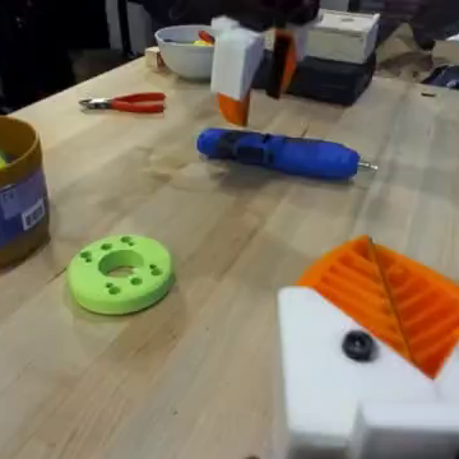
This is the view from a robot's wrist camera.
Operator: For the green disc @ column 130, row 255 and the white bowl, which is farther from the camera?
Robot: the white bowl
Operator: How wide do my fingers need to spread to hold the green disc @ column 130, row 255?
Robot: 8.6cm
